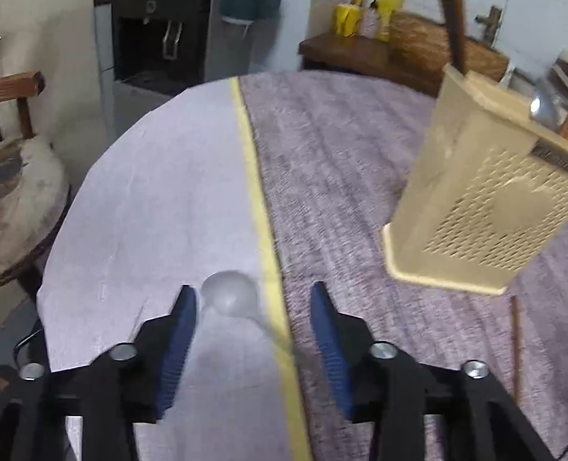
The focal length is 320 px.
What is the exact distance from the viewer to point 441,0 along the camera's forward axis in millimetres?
148

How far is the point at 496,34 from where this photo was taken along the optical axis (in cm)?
80.9

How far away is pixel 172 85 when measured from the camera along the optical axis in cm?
77.8

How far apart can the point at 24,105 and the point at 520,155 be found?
0.708 metres

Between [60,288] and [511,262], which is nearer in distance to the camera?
[60,288]

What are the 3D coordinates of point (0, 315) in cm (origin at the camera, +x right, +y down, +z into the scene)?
(-73.5, 24.5, 57.8)

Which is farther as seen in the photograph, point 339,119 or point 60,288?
point 339,119

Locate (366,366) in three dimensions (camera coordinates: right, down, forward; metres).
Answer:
(0.021, 0.035, 0.075)

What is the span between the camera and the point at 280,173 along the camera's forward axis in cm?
31.2

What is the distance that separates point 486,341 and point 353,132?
297 millimetres

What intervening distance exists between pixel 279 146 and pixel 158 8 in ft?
1.863

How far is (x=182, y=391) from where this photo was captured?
16.2 centimetres

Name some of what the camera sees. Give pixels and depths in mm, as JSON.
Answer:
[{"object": "translucent white spoon", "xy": [230, 293], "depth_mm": 213}, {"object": "purple streaked cloth", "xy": [357, 182], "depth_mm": 324}]

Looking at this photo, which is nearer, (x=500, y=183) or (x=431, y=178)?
(x=500, y=183)

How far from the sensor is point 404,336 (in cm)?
21.1

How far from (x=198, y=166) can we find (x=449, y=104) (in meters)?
0.227

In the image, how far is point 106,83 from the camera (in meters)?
0.765

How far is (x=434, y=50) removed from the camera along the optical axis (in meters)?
0.649
